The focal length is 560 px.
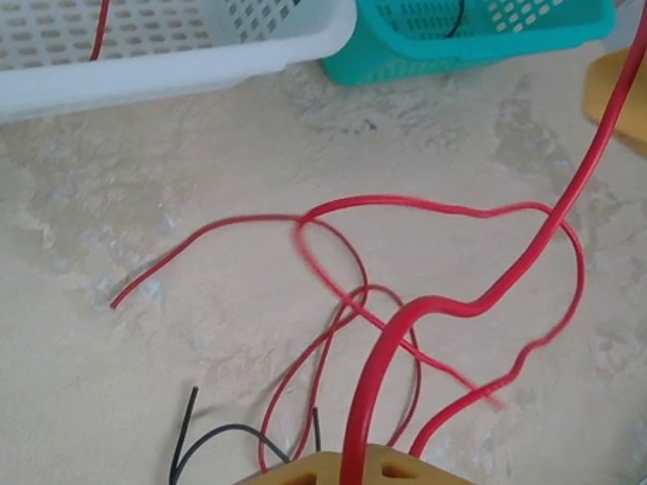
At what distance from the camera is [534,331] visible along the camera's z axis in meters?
0.47

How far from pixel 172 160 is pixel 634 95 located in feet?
0.93

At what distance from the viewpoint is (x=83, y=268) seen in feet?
1.06

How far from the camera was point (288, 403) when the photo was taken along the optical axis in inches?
13.95

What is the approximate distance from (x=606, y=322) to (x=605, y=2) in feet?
0.93

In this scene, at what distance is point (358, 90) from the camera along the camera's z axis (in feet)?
1.49

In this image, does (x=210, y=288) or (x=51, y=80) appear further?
(x=210, y=288)

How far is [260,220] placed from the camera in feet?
1.25

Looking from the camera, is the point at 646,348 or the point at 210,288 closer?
the point at 210,288

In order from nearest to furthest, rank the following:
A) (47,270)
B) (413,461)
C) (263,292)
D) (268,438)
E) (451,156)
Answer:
(413,461) < (47,270) < (268,438) < (263,292) < (451,156)

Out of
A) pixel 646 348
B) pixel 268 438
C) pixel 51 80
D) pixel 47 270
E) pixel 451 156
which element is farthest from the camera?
pixel 646 348

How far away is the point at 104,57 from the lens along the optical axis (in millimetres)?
358

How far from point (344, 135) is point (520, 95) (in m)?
0.22

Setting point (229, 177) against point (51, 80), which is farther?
point (229, 177)

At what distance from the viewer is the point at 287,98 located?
0.42 meters

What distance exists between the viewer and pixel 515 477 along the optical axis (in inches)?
16.43

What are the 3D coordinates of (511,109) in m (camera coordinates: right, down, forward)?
(0.181, -0.127, 0.531)

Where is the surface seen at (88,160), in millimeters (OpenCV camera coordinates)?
(-143, -49, 343)

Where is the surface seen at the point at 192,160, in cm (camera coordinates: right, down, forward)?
(-8.7, -5.4, 37.2)

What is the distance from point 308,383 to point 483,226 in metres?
0.21

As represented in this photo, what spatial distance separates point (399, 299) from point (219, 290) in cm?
13.7

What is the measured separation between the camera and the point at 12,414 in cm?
28.8

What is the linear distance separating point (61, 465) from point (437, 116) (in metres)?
0.38
